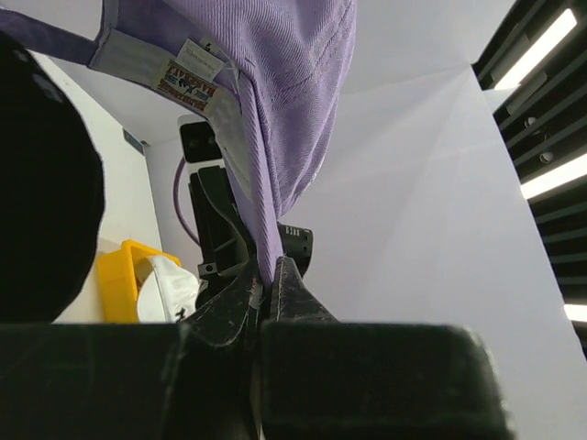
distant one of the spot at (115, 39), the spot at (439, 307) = spot at (439, 307)
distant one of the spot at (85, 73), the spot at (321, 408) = spot at (85, 73)
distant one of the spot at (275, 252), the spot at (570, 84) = spot at (570, 84)
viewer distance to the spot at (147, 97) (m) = 0.83
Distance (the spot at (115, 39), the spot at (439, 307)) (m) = 0.90
